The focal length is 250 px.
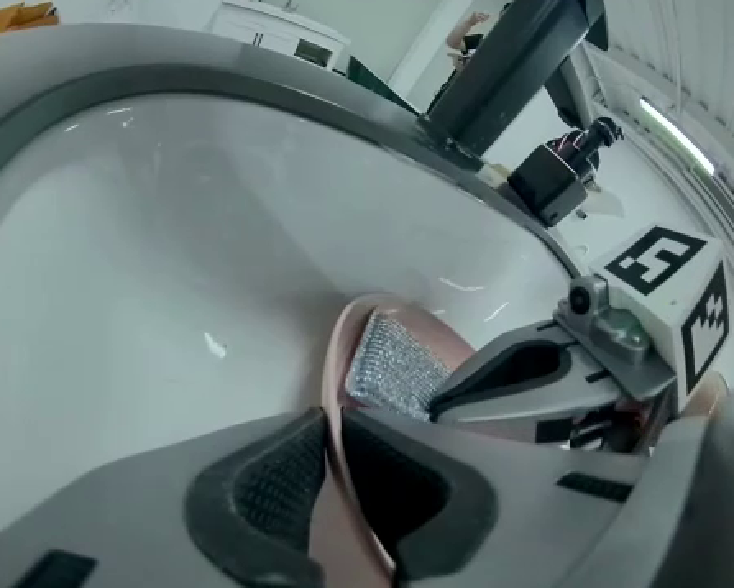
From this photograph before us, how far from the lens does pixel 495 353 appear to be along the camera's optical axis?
16.7 centimetres

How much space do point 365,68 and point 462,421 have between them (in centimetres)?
237.8

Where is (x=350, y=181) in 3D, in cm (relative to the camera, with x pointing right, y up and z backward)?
(-0.8, 6.1, -12.7)

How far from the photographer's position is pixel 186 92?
0.06 m

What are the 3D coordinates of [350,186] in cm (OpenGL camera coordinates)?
(-0.8, 5.9, -12.9)

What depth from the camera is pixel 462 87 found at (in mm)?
146

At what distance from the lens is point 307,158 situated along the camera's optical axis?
10.9 cm

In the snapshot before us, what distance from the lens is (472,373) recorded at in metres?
0.16

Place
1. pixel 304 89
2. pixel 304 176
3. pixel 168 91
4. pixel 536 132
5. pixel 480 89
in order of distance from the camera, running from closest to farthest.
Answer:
pixel 168 91 < pixel 304 89 < pixel 304 176 < pixel 480 89 < pixel 536 132

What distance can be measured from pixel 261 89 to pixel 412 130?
96mm

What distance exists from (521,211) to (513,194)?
50 millimetres

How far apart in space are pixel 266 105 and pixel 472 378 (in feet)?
0.62

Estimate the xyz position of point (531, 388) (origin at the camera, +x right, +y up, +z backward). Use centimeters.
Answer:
(9.3, -5.2, -12.5)

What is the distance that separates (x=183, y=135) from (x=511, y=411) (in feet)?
0.65

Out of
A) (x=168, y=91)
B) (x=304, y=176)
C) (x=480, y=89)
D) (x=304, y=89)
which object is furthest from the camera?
(x=480, y=89)

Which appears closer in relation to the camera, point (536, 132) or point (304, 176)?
point (304, 176)

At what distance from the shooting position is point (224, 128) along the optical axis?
8.0 cm

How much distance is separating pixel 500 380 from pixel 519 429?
0.137ft

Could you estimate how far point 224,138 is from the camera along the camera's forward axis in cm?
8.2

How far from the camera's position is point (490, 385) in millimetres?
153

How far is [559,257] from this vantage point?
286 mm

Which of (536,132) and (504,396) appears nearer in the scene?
(504,396)

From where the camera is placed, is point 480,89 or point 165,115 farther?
point 480,89
